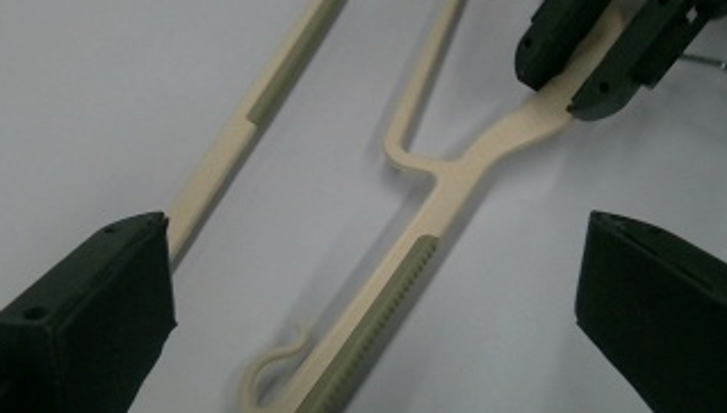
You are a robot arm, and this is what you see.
Of the surface at x=197, y=357 and the surface at x=709, y=92, the one in front from the camera's view is the surface at x=197, y=357.
In this image, the depth of the surface at x=641, y=76 is roughly 0.15m.
From the viewpoint of this photo, the surface at x=229, y=336 is 0.14m away.
Between the surface at x=548, y=254 and the surface at x=479, y=122, the one closer to the camera is the surface at x=548, y=254.
As the crow flies, the surface at x=618, y=188 to the surface at x=479, y=122 is 0.05m.
The estimated depth of the surface at x=618, y=188 from the camera is 0.18m.
The segment joining the surface at x=548, y=254 and the surface at x=229, y=336 has a length of 0.10m.
The vector from the surface at x=197, y=357 to the surface at x=709, y=92 has a length of 0.21m.
